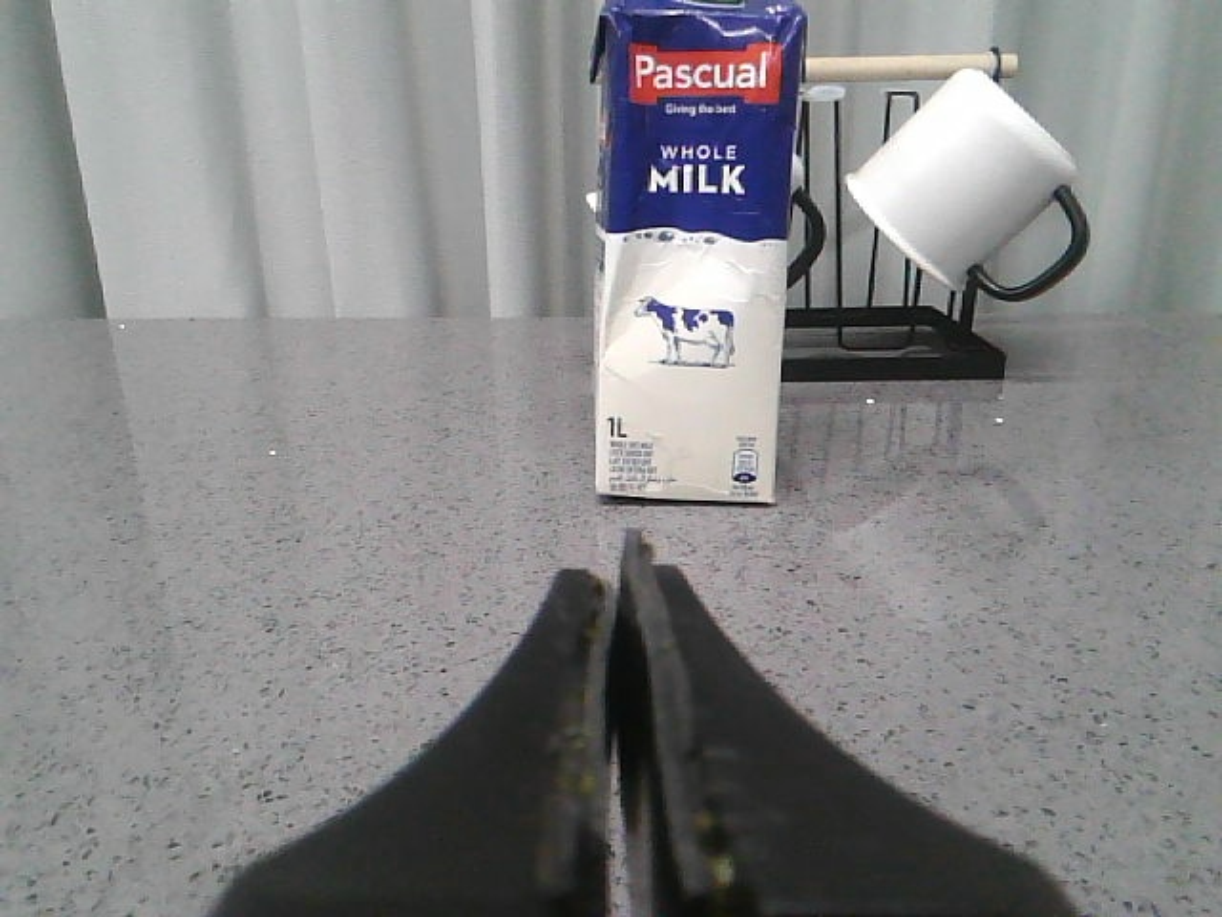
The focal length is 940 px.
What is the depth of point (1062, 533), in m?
0.37
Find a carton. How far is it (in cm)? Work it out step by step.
Position in the image: (701, 75)
Endpoints: (600, 243), (784, 253)
Span in pixels = sqrt((784 - 600)**2 + (253 - 243)**2) = 184 px
Real span ~ 7.0 cm
Distance = focal length * real span / span in pixels = 940 * 7.0 / 184 = 35.8 cm
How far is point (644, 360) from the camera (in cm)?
37.0
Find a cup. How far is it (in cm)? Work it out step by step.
Position in the image: (969, 170)
Endpoints: (905, 123), (1061, 278)
Span in pixels = sqrt((1061 - 905)**2 + (278 - 123)**2) = 220 px
Real span ~ 11.8 cm
Distance = focal length * real span / span in pixels = 940 * 11.8 / 220 = 50.4 cm
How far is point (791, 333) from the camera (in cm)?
64.3
